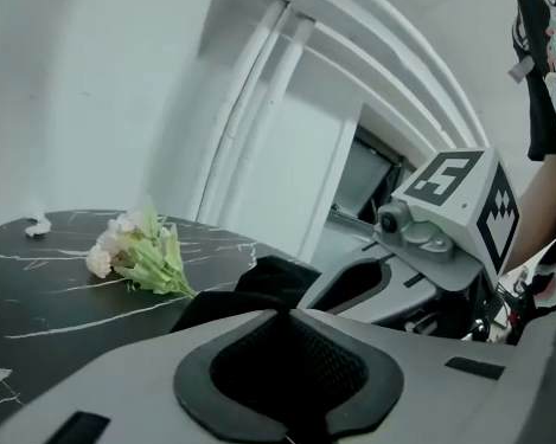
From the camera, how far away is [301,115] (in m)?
1.026

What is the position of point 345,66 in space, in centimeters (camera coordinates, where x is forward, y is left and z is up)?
(102.3, -49.0, 114.3)

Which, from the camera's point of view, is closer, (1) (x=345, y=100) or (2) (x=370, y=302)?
(2) (x=370, y=302)

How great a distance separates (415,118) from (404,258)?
187.2 centimetres

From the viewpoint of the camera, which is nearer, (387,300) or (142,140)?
(387,300)

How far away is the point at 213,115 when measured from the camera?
750 millimetres

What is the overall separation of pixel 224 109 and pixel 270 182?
0.481m

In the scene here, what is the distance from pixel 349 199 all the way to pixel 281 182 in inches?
41.60

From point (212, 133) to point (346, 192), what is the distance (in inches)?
57.30

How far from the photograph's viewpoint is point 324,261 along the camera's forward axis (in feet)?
5.627

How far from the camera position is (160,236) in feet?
0.822

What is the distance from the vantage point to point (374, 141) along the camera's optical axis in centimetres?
152.6

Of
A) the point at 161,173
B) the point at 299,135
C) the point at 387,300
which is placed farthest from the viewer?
the point at 299,135

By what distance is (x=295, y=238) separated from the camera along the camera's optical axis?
3.992 ft

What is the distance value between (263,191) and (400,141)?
1.438 m

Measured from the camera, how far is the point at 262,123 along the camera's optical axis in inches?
30.80

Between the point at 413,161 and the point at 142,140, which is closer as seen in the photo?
the point at 142,140

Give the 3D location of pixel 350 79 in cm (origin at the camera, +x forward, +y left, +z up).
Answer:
(105.6, -52.5, 104.6)

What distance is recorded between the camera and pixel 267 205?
1.085m

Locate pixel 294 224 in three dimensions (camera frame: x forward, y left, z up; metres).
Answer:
(1.185, -0.110, -0.016)

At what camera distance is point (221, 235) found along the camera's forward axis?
0.589 metres

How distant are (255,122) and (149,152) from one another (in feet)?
1.782

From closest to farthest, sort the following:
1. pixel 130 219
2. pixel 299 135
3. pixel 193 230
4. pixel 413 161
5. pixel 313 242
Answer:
pixel 130 219
pixel 193 230
pixel 299 135
pixel 313 242
pixel 413 161
